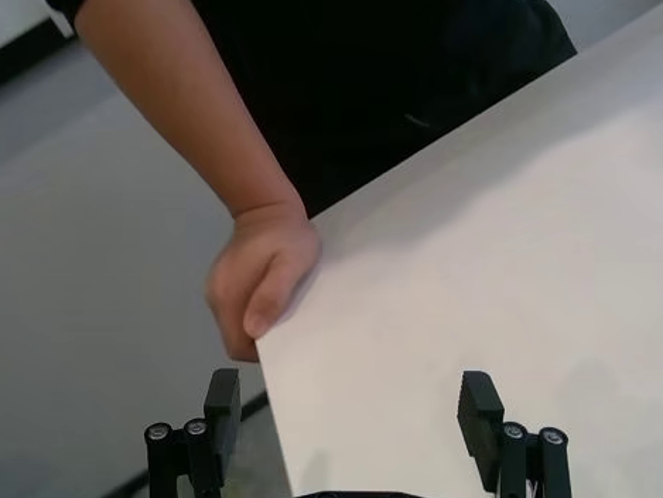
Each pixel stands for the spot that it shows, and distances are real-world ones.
distance between pixel (568, 99) and pixel (65, 27) ... 943 mm
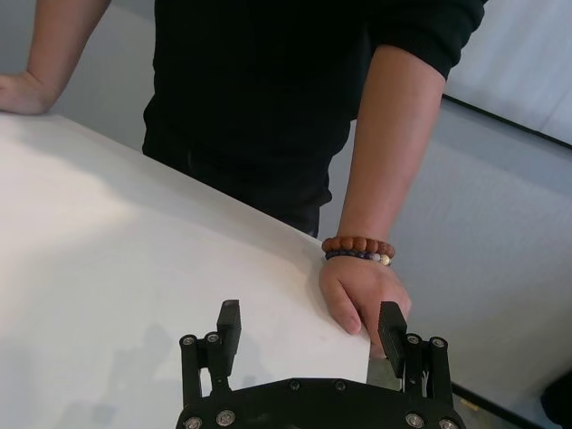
distance between pixel (139, 63) and pixel (567, 104) ... 1409 mm
